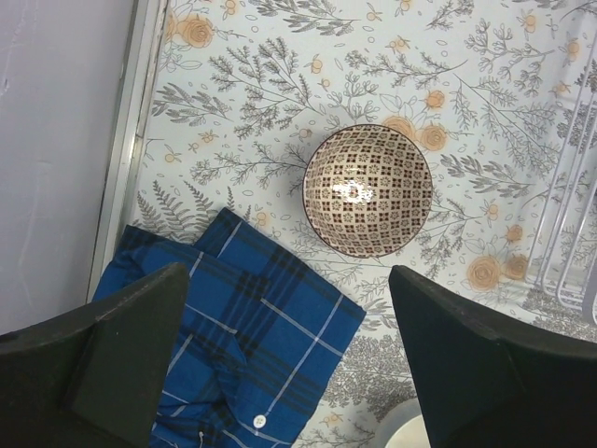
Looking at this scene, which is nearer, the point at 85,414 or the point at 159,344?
the point at 85,414

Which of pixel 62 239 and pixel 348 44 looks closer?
pixel 62 239

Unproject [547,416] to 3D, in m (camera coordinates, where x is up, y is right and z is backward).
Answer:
(-0.032, 0.043, -0.061)

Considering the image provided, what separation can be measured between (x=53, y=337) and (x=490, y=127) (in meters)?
0.431

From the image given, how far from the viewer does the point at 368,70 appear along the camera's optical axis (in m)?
0.371

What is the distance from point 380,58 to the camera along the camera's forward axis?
1.216 feet

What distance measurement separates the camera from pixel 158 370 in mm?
118

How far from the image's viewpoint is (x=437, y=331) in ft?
0.336

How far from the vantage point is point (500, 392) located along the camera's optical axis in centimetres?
7.2

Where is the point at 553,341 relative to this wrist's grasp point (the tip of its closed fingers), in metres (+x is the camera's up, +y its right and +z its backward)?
(-0.005, 0.054, 0.077)

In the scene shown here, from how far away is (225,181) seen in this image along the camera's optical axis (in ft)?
1.200

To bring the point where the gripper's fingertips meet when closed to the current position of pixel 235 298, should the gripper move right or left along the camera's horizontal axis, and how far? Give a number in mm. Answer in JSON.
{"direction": "left", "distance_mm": 51}

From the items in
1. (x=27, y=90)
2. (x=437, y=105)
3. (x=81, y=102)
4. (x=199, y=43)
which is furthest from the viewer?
(x=437, y=105)

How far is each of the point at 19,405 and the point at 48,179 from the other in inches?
10.87

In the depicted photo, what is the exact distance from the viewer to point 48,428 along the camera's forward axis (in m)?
0.069

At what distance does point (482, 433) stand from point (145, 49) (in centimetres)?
39.5

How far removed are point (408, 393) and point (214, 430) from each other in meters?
0.215

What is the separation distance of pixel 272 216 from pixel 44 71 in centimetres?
21.9

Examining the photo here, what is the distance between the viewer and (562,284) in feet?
1.369

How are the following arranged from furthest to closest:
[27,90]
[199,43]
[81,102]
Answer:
[199,43], [81,102], [27,90]

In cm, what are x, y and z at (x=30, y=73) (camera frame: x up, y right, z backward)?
(10.1, -17.1, -23.7)

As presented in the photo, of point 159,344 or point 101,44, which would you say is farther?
point 101,44

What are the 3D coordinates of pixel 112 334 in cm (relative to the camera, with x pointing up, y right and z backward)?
(-2.6, -4.3, -8.7)

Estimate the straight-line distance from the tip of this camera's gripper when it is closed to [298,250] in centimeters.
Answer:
23.1

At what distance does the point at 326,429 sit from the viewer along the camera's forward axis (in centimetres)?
40.2

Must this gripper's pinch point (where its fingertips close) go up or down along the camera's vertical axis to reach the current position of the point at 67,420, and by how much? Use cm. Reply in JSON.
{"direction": "down", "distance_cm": 2.0}

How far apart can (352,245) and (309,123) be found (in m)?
0.130
